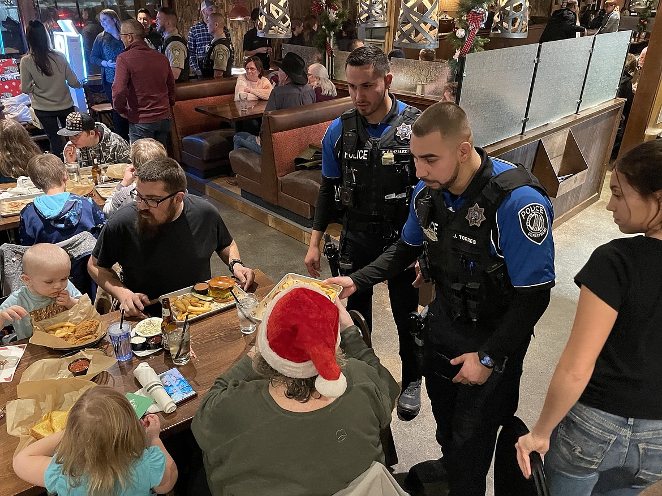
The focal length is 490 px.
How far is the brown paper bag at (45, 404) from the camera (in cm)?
156.5
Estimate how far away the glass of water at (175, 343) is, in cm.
183.2
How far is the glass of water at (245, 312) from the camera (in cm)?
201.0
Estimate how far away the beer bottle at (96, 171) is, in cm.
354.9
